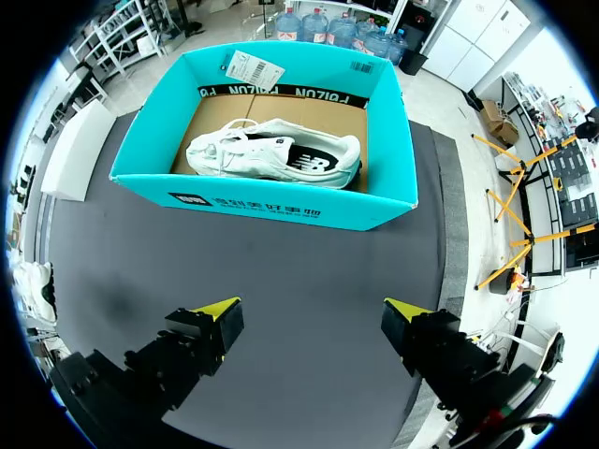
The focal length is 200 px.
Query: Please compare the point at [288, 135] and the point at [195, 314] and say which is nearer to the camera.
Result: Going with the point at [195, 314].
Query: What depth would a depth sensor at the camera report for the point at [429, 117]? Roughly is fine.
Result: I'd say 138 cm.
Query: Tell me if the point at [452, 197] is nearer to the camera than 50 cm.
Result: yes
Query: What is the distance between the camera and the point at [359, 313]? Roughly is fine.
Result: Estimated at 31 cm.
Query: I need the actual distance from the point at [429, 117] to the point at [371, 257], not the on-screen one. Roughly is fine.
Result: 181 cm or so.
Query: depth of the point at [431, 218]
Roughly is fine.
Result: It's about 36 cm away.
